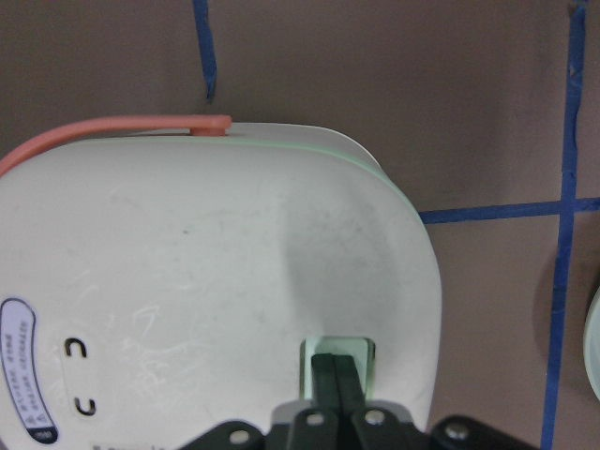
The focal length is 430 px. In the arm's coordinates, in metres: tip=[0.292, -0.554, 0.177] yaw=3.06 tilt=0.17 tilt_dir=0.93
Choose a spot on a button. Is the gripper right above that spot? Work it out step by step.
Button: at (337, 345)
Spot straight below the gripper: (339, 246)
Gap right in the image ≈ 0.001 m
Gap up in the image ≈ 0.021 m (measured parallel to the ground, though from here the point appears below the landing spot)
Image right, in the arm's axes = (cos(yaw), sin(yaw)) = (cos(3.06), sin(3.06)) = (-0.997, 0.082)
Image up, in the arm's axes = (-sin(yaw), cos(yaw)) = (-0.082, -0.997)
Move = gap right · image right + gap up · image up = 0.001 · (-0.997, 0.082) + 0.021 · (-0.082, -0.997) = (-0.003, -0.021) m
Target = tip + move = (0.292, -0.554) + (-0.003, -0.021) = (0.289, -0.575) m
Distance to move = √((-0.003)² + (-0.021)²) = 0.021 m
Lined up (within 0.02 m)? 0.021 ≥ 0.02, so no
